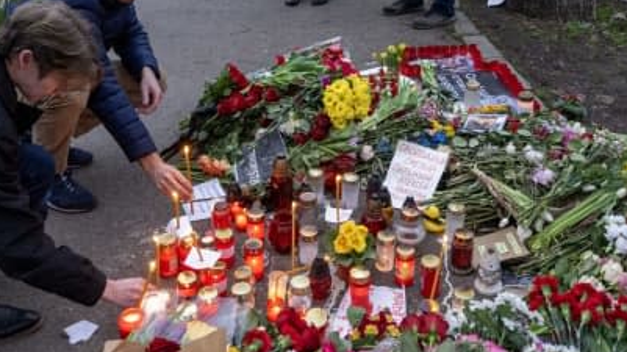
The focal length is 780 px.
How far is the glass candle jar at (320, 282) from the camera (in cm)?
290.4
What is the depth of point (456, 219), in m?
3.373
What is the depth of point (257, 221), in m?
3.279
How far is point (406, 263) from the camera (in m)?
3.037
